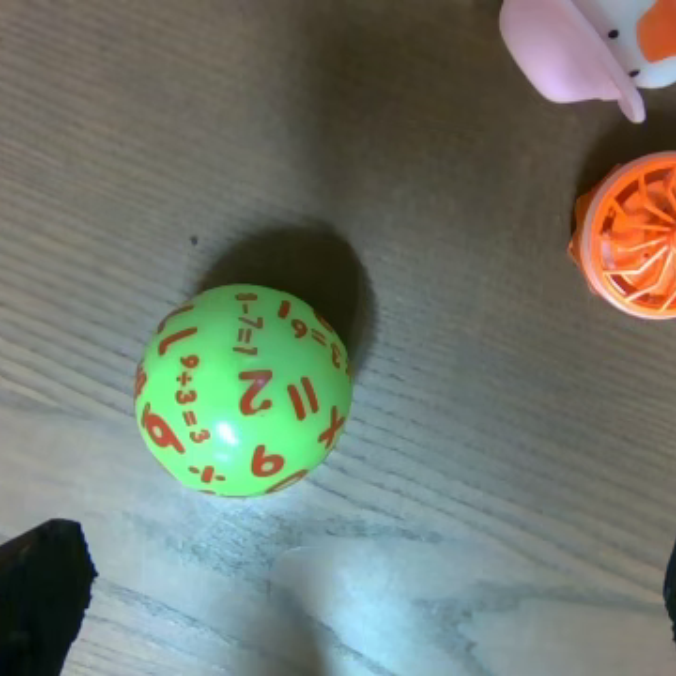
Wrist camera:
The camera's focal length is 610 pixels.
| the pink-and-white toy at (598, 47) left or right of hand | Right |
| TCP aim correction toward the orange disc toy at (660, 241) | 9.0 cm right, 1.7 cm up |
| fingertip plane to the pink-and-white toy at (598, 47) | 10.8 cm |
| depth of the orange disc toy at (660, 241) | 18.6 cm |
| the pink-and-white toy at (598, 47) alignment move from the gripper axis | 6.2 cm right, 7.1 cm up |
